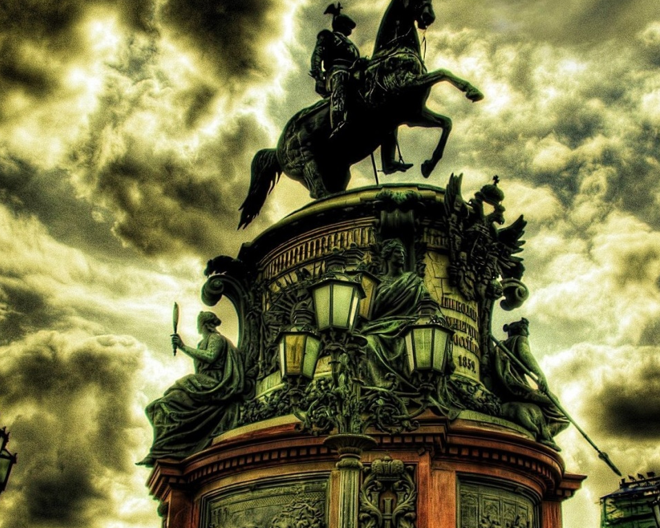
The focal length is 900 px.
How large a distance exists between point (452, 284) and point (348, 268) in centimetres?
212

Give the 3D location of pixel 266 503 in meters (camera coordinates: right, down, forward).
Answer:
(-1.11, 4.18, 15.66)

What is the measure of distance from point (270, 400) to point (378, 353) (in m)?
2.40

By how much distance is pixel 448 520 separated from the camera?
48.4 feet

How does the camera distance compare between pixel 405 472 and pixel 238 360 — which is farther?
pixel 238 360

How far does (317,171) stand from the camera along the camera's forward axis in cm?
2149

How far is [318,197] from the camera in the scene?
69.7 ft

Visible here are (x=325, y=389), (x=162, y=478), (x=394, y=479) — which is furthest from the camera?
(x=162, y=478)

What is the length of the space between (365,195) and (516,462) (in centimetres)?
622

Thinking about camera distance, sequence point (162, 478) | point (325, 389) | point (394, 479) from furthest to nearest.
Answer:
point (162, 478) > point (394, 479) > point (325, 389)

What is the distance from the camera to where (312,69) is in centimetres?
2316

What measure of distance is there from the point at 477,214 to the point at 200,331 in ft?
21.0

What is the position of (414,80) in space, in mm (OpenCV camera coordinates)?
(1860, -4061, 20089)

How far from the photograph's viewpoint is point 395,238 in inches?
706

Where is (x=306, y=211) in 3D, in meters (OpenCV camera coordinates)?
(-0.50, -1.12, 19.21)

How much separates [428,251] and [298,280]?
108 inches

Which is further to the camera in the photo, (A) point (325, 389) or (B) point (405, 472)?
(B) point (405, 472)

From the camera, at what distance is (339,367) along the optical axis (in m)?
9.49

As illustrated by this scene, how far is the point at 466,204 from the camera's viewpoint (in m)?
18.4

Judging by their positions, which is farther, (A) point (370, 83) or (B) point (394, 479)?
(A) point (370, 83)

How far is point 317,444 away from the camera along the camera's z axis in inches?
600

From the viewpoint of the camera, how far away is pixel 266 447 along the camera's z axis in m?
15.6

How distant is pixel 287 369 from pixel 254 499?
21.9 feet
